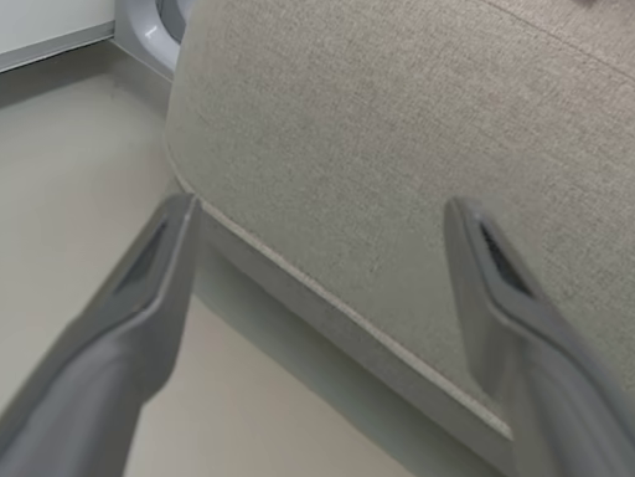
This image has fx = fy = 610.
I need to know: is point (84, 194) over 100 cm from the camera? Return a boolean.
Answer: False
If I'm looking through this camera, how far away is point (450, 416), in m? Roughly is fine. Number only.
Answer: 0.42
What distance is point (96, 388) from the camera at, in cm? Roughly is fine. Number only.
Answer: 7
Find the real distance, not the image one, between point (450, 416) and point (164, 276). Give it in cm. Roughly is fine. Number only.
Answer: 37
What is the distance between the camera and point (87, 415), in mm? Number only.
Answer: 68
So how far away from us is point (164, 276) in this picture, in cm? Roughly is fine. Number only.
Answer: 8
